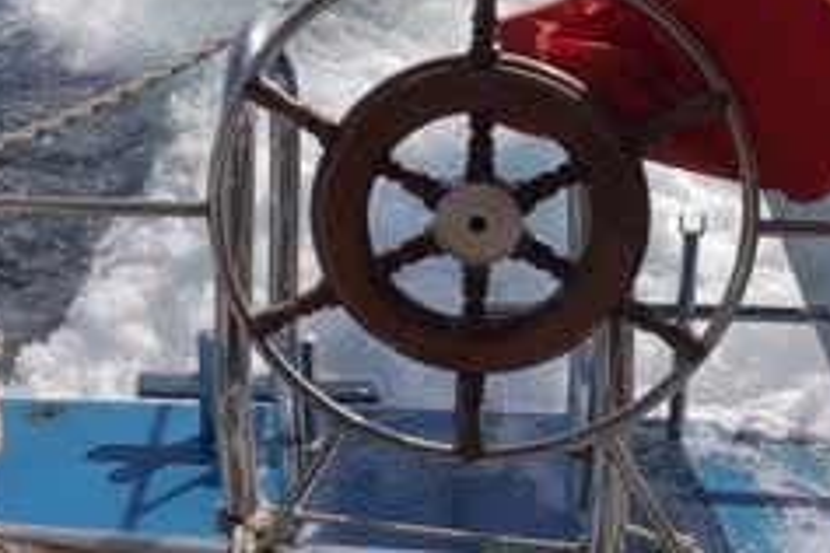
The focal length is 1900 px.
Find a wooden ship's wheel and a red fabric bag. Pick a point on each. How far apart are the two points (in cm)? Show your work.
Wooden ship's wheel: at (485, 211), depth ≈ 225.8 cm
Red fabric bag: at (758, 40), depth ≈ 220.5 cm
Difference in the image plane ≈ 37.2 cm
Depth difference = 225.8 - 220.5 = 5.3 cm
Distance = √(difference in the image plane² + depth difference²) = √(37.2² + 5.3²) = 37.6 cm
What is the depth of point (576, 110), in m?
2.187
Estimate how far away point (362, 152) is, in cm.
224.0
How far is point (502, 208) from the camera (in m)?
2.255
